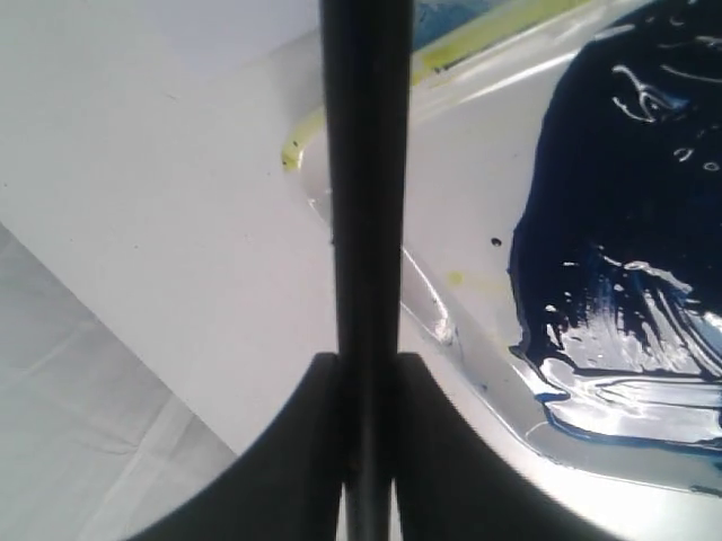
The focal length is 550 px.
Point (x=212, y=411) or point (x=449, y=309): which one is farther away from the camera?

Point (x=212, y=411) is deeper.

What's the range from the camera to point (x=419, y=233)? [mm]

I'd estimate 185 mm.

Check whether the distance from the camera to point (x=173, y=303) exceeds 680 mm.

Nope

